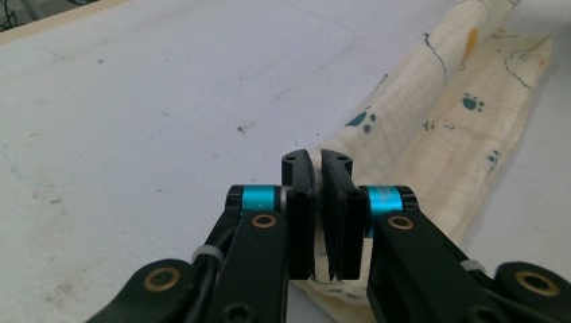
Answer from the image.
the spot at (356, 310) vs the cloth at (431, 135) farther: cloth at (431, 135)
camera-nearest of the spot at (525, 104) and the spot at (26, 288): spot at (26, 288)
the spot at (450, 210) depth (from camera) (cm): 16.1
true distance the spot at (119, 26) to the cloth at (431, 135) (cm): 31.0
